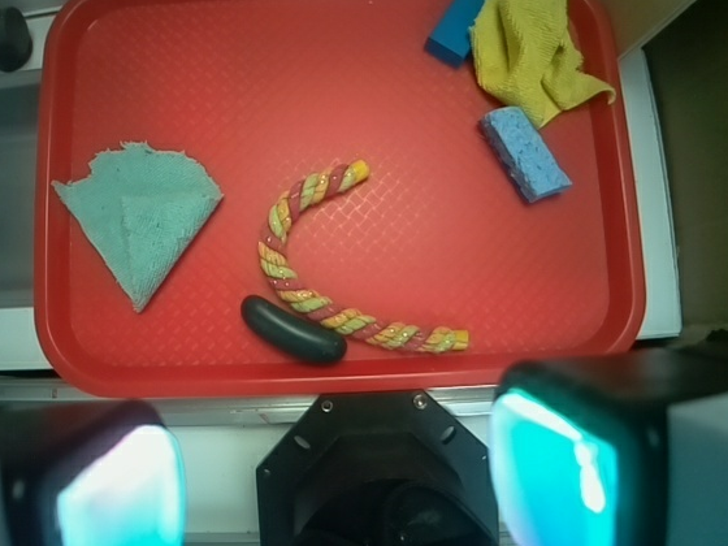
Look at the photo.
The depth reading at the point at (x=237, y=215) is 0.296 metres.
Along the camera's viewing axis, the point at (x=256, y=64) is 0.307 metres out.
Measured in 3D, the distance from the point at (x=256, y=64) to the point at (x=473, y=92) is 0.162 metres.
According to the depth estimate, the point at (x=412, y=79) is 0.316 metres from the camera.
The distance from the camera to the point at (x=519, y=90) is 0.300 metres.
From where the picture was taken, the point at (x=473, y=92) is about 0.318 metres away.
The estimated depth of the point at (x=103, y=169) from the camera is 0.286 metres.
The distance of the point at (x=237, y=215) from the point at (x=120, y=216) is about 0.079 metres.
